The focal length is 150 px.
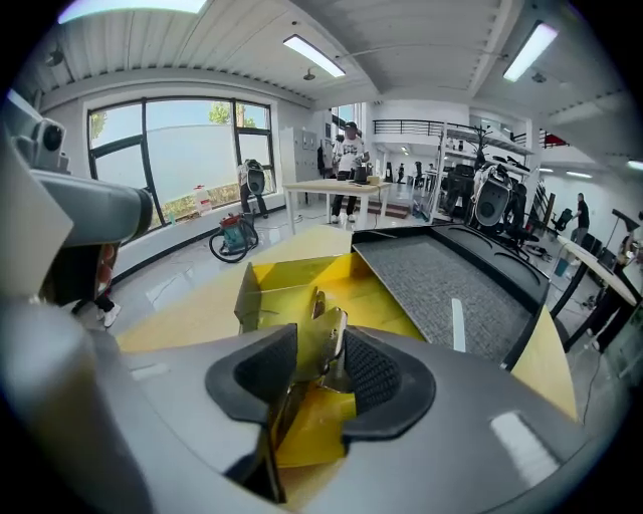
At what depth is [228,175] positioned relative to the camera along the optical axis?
845.7 centimetres

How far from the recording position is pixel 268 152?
10.079 metres

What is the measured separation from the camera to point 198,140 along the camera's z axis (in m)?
6.199

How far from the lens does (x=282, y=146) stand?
30.857ft

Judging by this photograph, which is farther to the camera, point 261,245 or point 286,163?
point 286,163

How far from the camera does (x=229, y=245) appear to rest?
6.009 metres

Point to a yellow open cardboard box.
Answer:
(266, 294)

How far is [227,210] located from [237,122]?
6.002 meters

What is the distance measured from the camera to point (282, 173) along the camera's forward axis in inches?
413.23

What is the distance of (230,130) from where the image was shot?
7.368 m

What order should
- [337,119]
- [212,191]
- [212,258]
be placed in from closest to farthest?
[212,258], [212,191], [337,119]

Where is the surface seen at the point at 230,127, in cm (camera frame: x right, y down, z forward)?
(-566.0, -814.3, 731.4)

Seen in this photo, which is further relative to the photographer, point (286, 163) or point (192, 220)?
point (286, 163)

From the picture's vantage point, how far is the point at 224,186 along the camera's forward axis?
8.475 meters

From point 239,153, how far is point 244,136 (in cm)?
134.0

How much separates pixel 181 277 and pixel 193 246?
9.177 feet

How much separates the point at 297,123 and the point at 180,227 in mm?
10949

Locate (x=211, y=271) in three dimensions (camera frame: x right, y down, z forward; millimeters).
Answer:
(-3978, 613, 4988)
